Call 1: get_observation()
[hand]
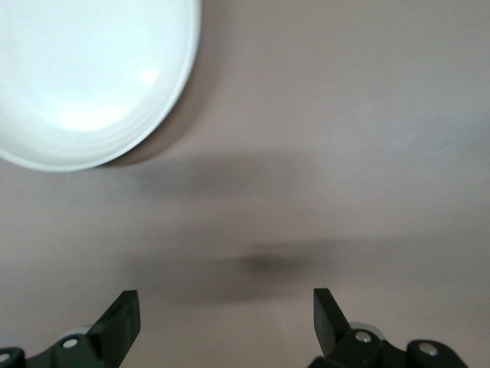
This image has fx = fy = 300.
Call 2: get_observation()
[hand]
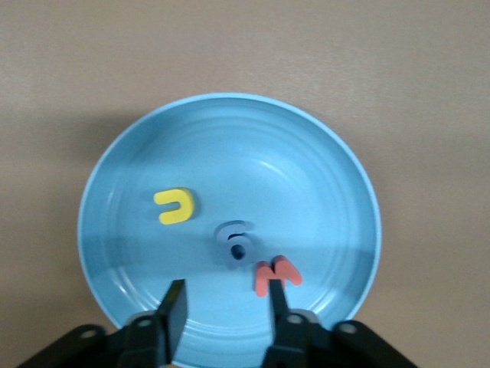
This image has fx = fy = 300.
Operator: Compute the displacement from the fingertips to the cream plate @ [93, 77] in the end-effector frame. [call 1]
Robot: 10.3 cm left / 13.2 cm up / 7.1 cm forward
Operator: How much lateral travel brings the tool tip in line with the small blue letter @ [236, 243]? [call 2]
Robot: 0.4 cm right
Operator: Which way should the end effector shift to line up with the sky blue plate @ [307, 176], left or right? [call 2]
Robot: right
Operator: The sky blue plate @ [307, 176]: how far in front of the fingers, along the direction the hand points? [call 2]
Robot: 4.7 cm
